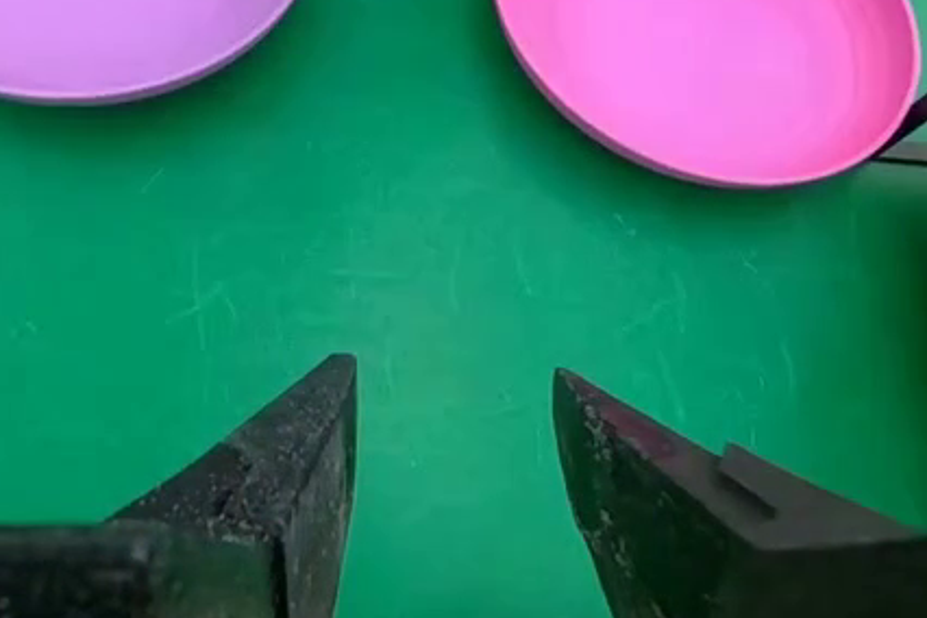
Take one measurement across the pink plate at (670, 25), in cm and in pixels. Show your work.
Actual span: about 18.3 cm
Endpoints: (505, 25), (915, 25)
Span in the image = 915 - 505 = 410 px
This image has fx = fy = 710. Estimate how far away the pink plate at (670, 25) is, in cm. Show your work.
Depth = focal length * actual span / span in the image = 710 * 18.3 / 410 = 31.7 cm
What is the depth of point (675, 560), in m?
0.069
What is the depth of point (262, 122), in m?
0.286
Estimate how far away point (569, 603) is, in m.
0.229
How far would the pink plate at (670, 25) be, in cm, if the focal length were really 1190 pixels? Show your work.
Depth = focal length * actual span / span in the image = 1190 * 18.3 / 410 = 53.1 cm
